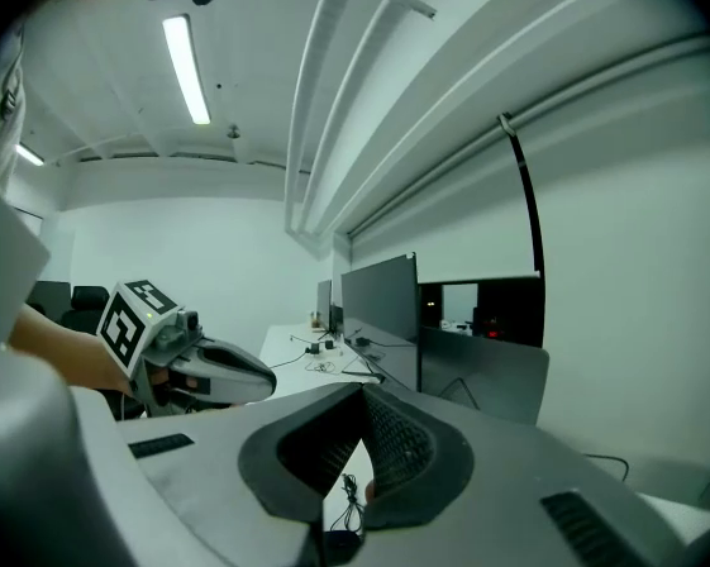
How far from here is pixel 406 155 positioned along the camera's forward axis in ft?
2.796

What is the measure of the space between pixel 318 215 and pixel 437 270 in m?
1.895

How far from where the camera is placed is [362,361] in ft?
3.253

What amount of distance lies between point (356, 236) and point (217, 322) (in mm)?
2316

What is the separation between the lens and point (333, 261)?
7.061 feet

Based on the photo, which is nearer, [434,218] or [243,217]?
[434,218]

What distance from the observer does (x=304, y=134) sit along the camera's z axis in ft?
3.205

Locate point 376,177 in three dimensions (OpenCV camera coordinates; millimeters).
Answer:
(135, -682, 1147)

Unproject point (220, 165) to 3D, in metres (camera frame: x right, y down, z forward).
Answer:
(-2.282, -2.032, 2.609)

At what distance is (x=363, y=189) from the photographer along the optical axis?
1357mm

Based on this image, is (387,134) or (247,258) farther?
(247,258)

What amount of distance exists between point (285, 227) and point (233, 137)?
1388 mm

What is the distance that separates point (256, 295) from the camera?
266.5 centimetres

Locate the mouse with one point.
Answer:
[337, 546]

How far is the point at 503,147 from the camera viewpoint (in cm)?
54.9

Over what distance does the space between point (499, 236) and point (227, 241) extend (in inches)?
124.88

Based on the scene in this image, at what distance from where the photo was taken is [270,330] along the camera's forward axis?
1.895 m

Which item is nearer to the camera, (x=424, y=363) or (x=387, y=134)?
(x=424, y=363)
